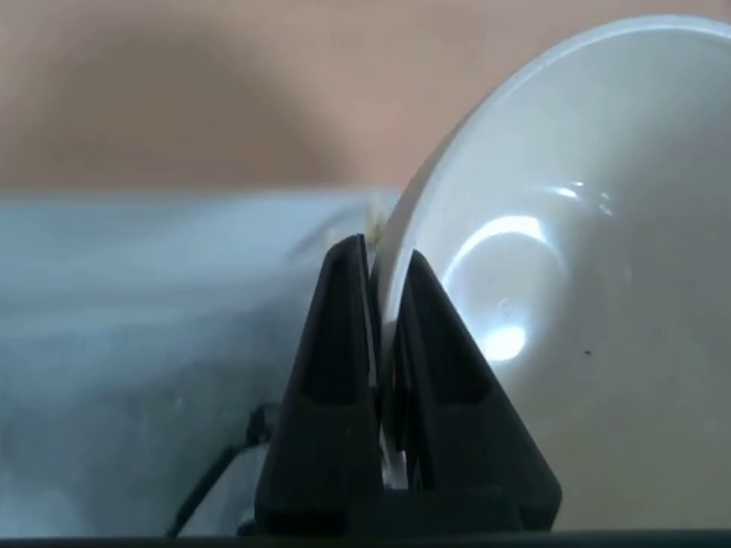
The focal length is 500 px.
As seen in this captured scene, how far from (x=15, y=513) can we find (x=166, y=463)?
238 millimetres

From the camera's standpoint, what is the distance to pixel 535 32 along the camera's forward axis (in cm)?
32.3

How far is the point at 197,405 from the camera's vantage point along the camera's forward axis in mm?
901

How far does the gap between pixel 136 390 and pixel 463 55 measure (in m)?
0.804

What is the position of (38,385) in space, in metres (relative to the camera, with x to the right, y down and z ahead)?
(-0.546, 0.187, 0.789)

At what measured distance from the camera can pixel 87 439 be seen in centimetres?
81.1

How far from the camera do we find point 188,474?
2.879 ft

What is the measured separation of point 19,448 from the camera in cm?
76.4

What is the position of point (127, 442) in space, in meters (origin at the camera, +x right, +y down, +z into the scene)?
(-0.419, 0.296, 0.839)

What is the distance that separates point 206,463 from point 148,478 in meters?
0.102

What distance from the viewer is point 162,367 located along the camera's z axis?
2.896 feet

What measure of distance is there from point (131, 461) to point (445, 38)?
33.47 inches

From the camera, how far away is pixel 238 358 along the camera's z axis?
94.9cm

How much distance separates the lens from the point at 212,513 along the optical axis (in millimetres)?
867

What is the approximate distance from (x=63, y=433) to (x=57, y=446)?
0.077 ft

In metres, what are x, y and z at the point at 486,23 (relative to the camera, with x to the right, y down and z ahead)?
(0.073, -0.151, 0.302)

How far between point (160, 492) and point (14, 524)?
0.224 meters

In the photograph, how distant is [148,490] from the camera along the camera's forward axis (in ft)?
2.768
